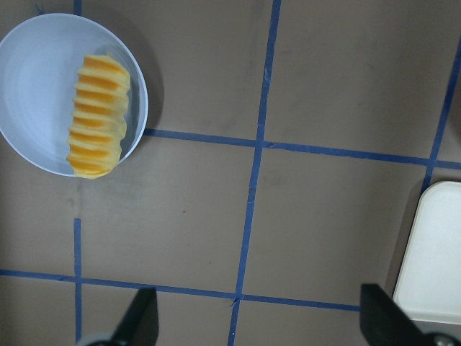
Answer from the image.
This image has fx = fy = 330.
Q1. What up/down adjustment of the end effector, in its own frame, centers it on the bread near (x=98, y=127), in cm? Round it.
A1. Up 9 cm.

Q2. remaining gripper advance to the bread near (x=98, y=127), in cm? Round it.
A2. About 25 cm.

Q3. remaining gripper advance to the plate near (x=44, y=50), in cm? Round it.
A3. About 28 cm.

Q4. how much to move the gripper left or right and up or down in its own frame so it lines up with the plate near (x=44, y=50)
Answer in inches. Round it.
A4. Left 10 in and up 7 in.

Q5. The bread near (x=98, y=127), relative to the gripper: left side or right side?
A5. Left.

